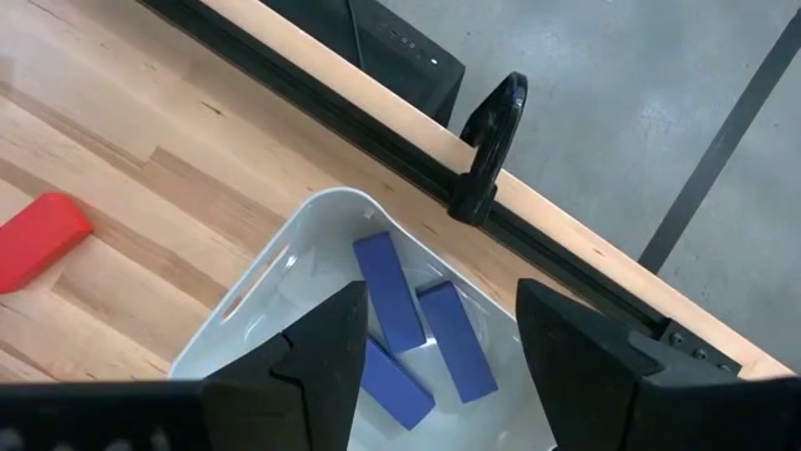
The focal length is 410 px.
From the camera's view, the space between the red block at x=45, y=231 and the purple bar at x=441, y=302 lies on which side of the purple bar, right or left?
Left
If the purple bar and the red block at x=45, y=231 were both pushed leftward across the camera's view, which of the purple bar or the red block at x=45, y=231 would be in the lead?
The red block
